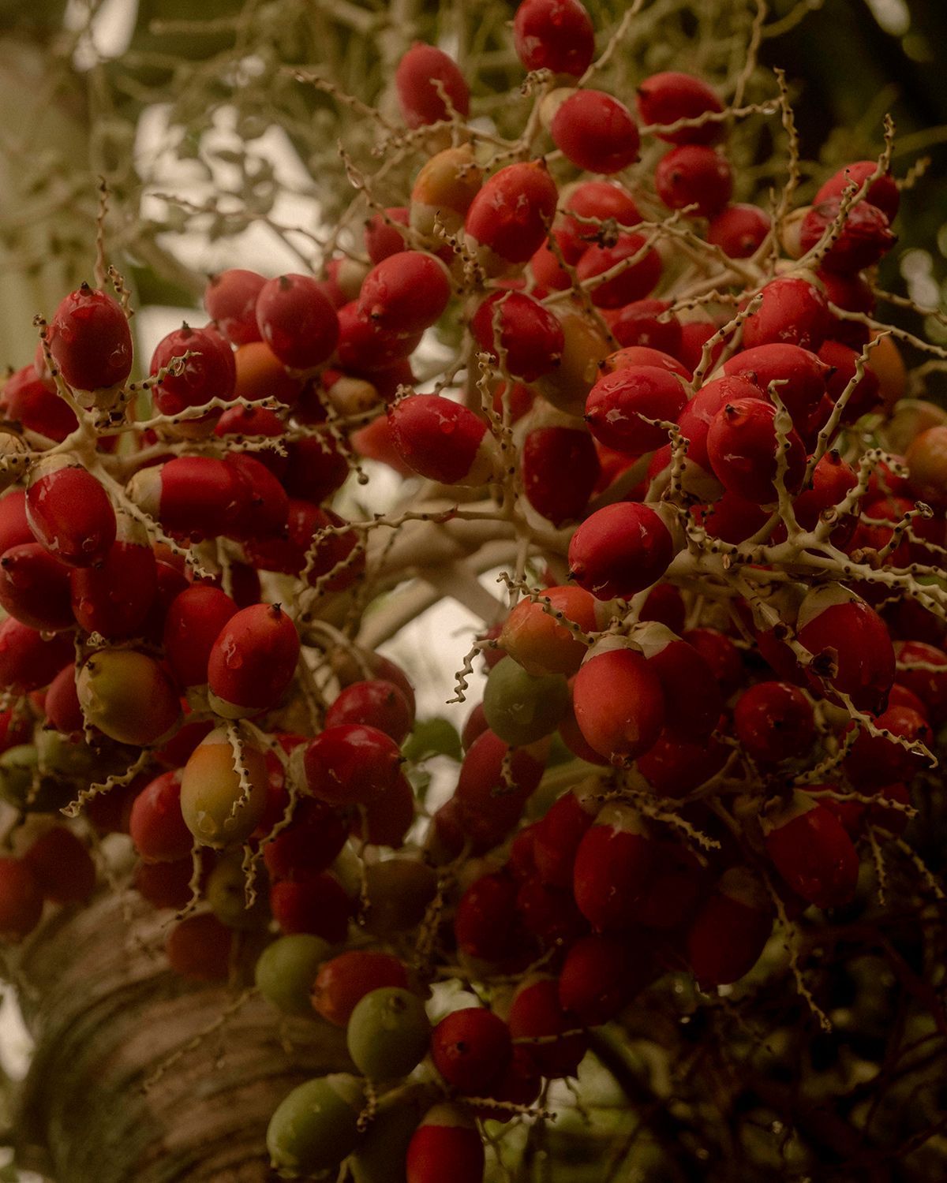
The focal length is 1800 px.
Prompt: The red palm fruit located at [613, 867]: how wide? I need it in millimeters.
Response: Maybe 19 mm.

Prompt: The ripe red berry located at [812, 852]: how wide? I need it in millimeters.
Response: Maybe 19 mm.

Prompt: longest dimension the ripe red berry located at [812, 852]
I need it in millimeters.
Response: Maybe 27 mm.

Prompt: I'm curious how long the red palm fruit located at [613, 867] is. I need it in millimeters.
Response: I'd guess 32 mm.

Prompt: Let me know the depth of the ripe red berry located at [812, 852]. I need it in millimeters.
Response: Depth: 442 mm.

